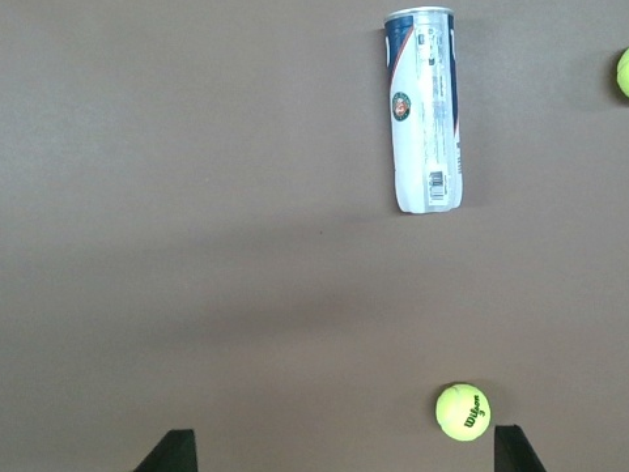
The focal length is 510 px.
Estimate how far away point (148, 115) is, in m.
0.600
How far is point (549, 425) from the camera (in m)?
0.677
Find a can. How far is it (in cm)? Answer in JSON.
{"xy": [419, 33], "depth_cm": 50.8}
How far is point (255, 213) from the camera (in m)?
0.623
